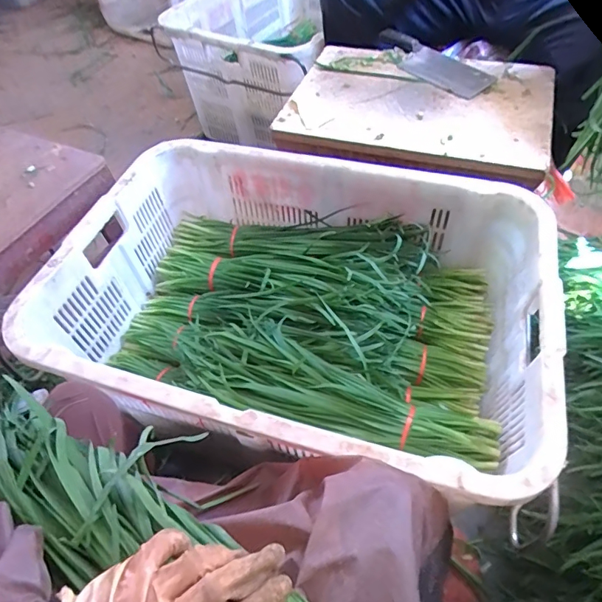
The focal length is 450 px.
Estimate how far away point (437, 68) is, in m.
0.891
